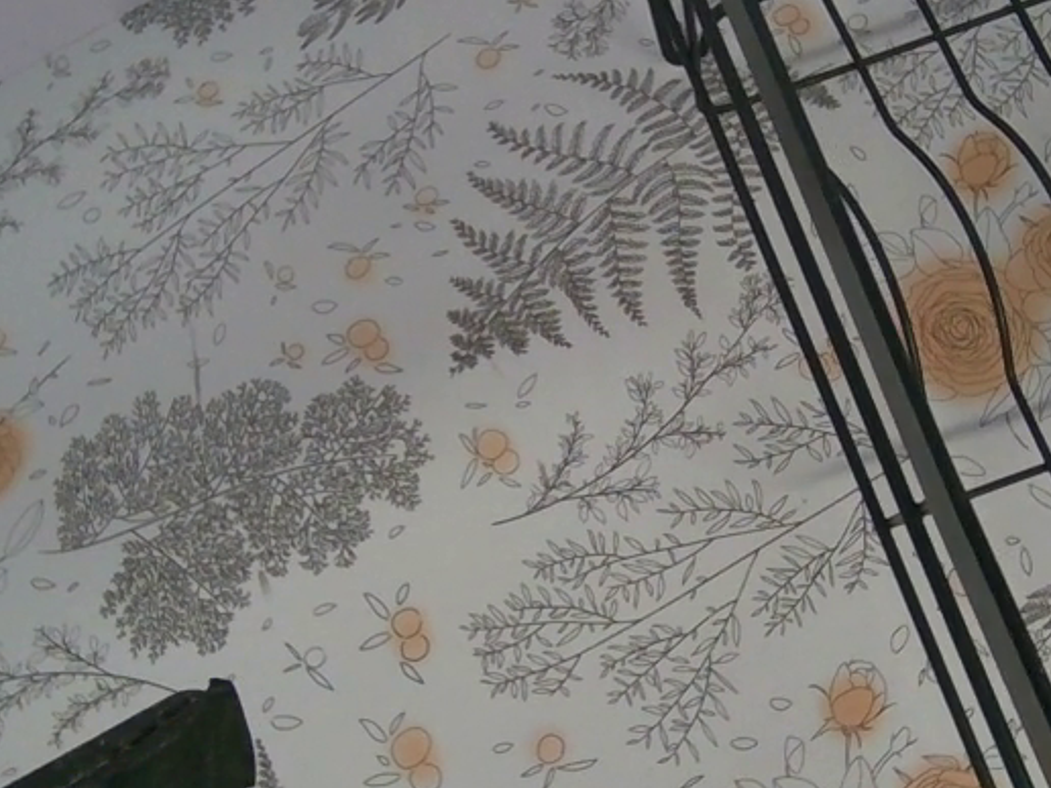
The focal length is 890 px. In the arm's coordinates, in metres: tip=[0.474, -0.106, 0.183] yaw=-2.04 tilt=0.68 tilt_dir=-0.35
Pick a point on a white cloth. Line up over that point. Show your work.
White cloth: at (282, 233)
Going straight down, the gripper lands at: (711, 667)
Error right in the picture ≈ -0.146 m
Error up in the picture ≈ 0.146 m
Picture right, in the arm's axes = (cos(yaw), sin(yaw)) = (cos(-2.04), sin(-2.04)) = (-0.452, -0.892)
Picture up, in the arm's axes = (-sin(yaw), cos(yaw)) = (0.892, -0.452)
Move = error right × picture right + error up × picture up = -0.146 × (-0.452, -0.892) + 0.146 × (0.892, -0.452) = (0.196, 0.064) m
Goal = tip + move = (0.474, -0.106) + (0.196, 0.064) = (0.670, -0.042) m
Length of the move = √(0.196² + 0.064²) = 0.206 m
Lined up before moving (within 0.02 m)? 0.206 ≥ 0.02, so no
